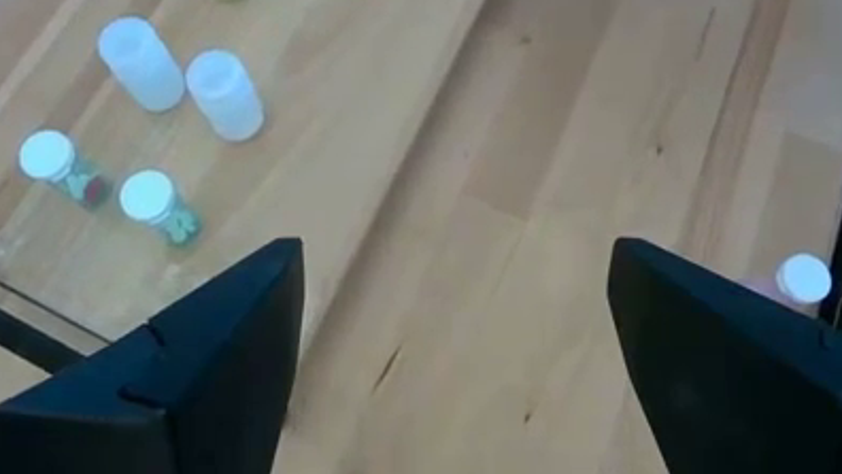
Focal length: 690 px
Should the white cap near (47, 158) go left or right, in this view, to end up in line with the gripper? right
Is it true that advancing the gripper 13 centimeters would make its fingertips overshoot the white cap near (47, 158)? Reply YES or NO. NO
